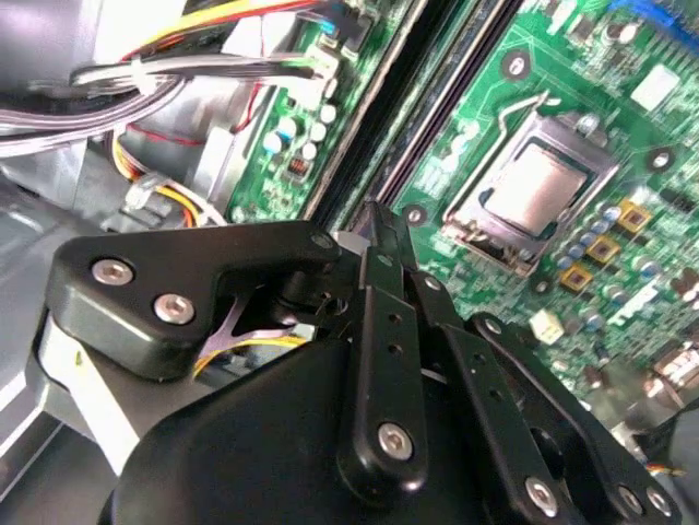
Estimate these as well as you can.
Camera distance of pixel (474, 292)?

223 millimetres

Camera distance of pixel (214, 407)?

64 millimetres

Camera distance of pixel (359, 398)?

70 millimetres

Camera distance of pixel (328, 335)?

110 millimetres

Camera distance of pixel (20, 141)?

132 millimetres

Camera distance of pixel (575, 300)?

219 millimetres

